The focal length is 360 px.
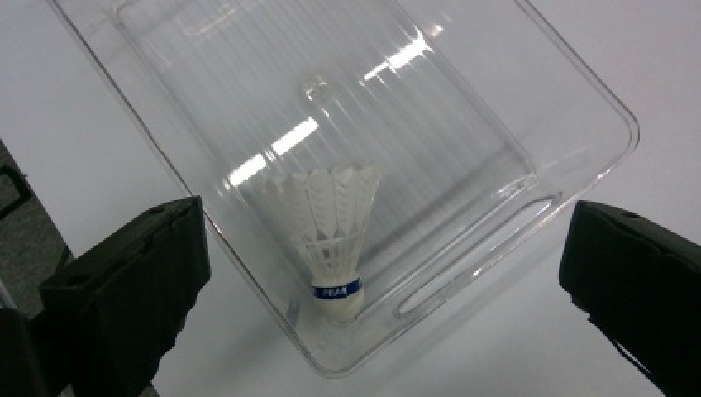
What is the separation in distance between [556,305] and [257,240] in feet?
0.578

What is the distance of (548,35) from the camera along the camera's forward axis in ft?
0.737

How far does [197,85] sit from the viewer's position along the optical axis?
0.224 m

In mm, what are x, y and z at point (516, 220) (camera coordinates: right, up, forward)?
(97, -13, 210)

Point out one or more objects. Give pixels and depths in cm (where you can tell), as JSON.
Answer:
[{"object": "shuttlecock", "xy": [333, 240], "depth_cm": 17.5}, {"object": "clear tray", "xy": [579, 106]}]

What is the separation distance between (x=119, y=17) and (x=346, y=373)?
0.859 ft

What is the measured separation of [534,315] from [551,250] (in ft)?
0.125

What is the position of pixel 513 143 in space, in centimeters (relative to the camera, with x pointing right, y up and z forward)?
(9.8, 3.4, 21.6)

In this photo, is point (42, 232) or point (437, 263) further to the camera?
point (42, 232)

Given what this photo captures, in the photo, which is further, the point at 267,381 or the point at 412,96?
the point at 412,96

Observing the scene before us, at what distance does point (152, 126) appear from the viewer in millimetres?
221

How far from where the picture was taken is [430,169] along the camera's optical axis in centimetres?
21.4

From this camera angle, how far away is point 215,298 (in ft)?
0.674

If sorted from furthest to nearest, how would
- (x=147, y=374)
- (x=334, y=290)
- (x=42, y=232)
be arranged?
(x=42, y=232)
(x=334, y=290)
(x=147, y=374)

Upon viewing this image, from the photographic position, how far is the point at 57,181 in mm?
219

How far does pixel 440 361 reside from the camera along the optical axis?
20.0 cm

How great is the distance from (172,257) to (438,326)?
6.53 inches

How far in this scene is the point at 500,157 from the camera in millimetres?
215
